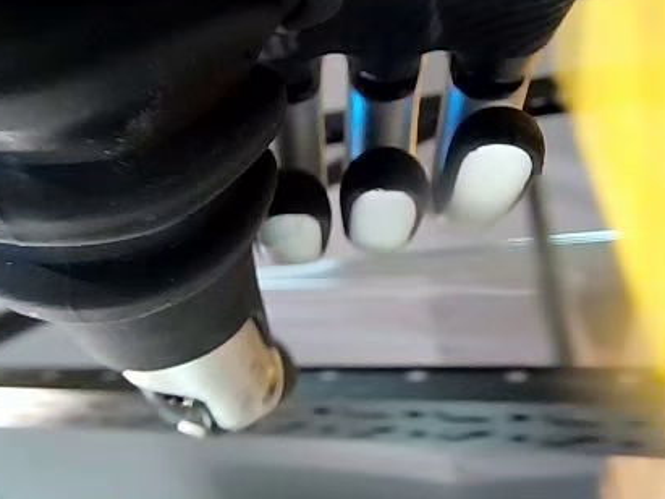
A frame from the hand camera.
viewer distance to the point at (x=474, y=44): 93 millimetres.
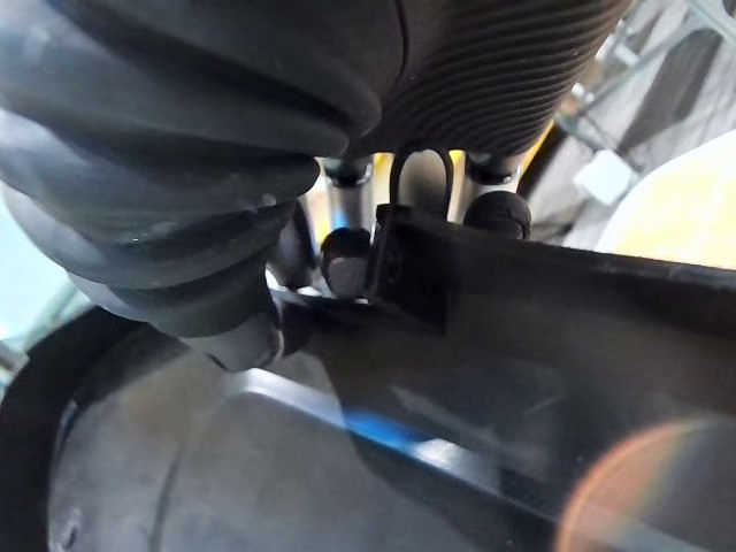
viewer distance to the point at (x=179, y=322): 72 millimetres.
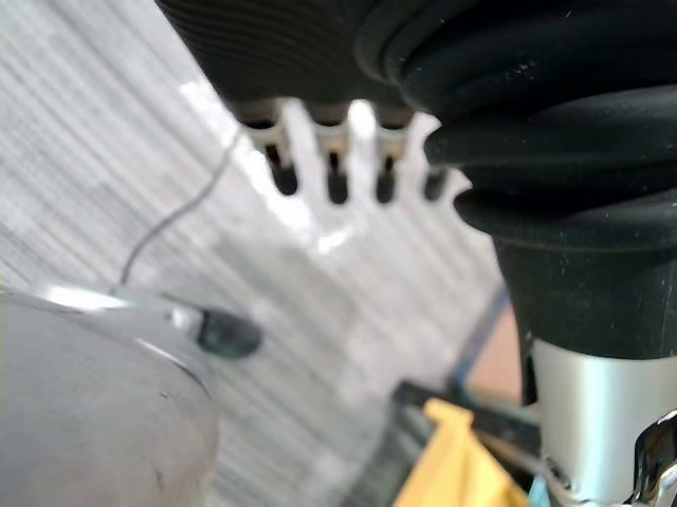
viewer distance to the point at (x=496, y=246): 76 millimetres.
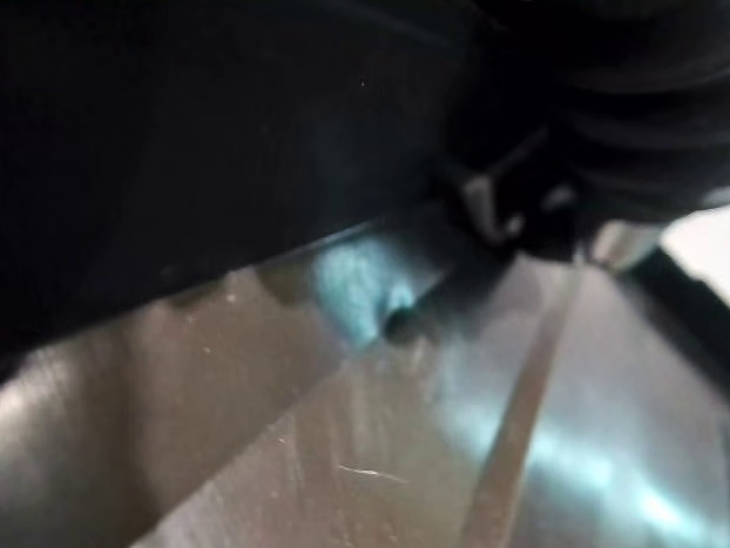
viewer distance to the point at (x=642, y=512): 98 millimetres.
